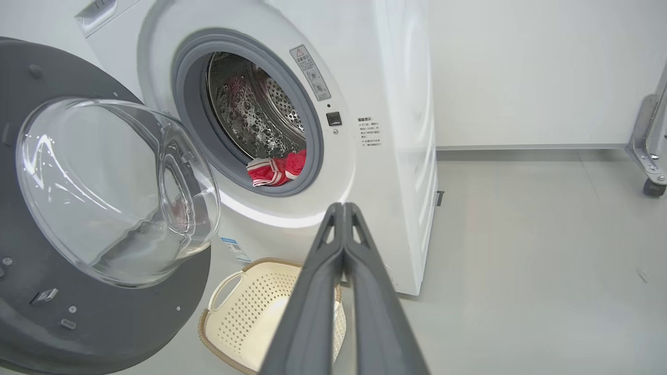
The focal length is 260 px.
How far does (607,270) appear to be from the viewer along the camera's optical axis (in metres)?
0.527

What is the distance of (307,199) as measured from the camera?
0.527 metres

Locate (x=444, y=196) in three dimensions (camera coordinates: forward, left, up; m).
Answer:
(0.852, -0.373, 0.039)

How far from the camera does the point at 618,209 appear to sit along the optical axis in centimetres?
63.4

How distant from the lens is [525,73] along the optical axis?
2.237ft

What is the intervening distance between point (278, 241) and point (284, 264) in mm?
59

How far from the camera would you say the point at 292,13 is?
0.296 m

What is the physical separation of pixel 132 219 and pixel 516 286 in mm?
716

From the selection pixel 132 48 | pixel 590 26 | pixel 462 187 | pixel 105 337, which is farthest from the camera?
pixel 462 187

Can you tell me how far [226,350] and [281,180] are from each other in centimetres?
38.2

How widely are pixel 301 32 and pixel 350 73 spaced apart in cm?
7.7

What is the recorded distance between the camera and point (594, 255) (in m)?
0.561

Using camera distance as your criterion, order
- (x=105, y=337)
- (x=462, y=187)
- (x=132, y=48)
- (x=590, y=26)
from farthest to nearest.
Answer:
(x=462, y=187)
(x=590, y=26)
(x=132, y=48)
(x=105, y=337)

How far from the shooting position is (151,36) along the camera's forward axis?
0.381 meters

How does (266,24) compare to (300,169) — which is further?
(300,169)

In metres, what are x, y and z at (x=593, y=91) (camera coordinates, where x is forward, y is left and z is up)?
(0.642, -0.695, 0.311)

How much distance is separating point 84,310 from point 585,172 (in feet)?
3.934

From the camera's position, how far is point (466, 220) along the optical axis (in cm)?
75.0

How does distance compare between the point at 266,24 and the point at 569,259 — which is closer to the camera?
the point at 266,24

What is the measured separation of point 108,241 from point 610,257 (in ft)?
3.042

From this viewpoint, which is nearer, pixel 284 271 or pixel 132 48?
pixel 132 48

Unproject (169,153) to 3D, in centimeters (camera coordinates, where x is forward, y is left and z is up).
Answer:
(35.8, 23.3, 7.6)

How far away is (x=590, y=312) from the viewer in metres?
0.475
